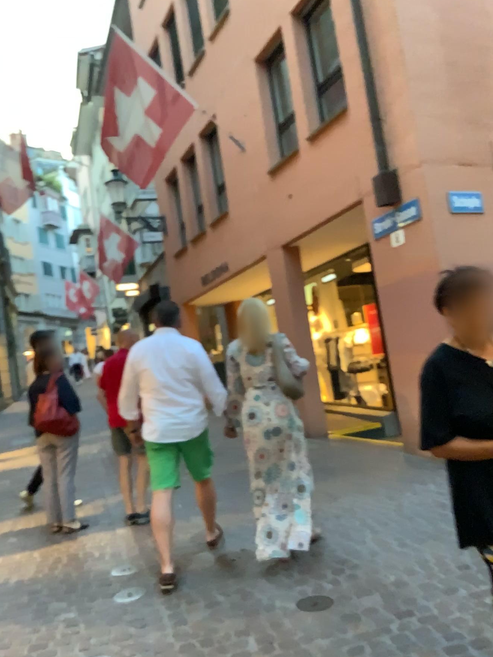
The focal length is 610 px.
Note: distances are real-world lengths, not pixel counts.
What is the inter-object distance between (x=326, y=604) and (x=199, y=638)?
2.17 ft

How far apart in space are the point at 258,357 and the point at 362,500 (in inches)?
65.2

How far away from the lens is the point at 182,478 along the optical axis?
162 inches

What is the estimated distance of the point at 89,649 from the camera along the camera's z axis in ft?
9.72

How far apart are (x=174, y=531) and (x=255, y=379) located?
5.03 ft

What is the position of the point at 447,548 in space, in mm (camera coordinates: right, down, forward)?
(1206, 1323, 3621)

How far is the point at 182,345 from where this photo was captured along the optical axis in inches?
156

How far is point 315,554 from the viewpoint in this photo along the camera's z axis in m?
3.79

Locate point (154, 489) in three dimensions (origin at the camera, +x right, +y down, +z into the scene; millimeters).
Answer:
(-592, 1036, 3904)

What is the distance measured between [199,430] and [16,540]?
81.0 inches

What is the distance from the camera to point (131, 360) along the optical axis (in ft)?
13.3

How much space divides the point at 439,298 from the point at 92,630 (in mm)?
2487

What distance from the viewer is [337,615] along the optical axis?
2.95 m

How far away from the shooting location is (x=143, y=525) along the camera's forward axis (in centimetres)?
496

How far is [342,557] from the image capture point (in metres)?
3.69

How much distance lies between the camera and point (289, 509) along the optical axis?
3700mm

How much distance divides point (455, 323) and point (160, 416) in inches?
93.3

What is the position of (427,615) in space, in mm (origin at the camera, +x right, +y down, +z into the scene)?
(845, 1342, 2812)
